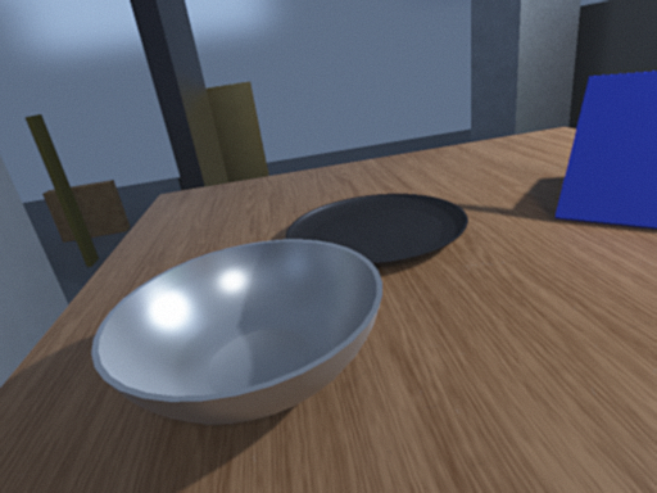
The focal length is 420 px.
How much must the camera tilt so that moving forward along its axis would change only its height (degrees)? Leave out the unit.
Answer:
66
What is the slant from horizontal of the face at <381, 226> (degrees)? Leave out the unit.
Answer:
0
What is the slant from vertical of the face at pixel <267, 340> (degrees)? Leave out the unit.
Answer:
90
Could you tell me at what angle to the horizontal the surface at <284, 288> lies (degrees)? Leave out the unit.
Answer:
48
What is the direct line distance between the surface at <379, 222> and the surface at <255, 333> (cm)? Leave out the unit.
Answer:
20
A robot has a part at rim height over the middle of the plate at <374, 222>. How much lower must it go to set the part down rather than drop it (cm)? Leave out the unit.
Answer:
1
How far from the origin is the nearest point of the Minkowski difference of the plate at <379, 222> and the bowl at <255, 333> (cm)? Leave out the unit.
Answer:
5
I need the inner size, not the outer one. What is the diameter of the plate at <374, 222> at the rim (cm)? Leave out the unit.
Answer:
17
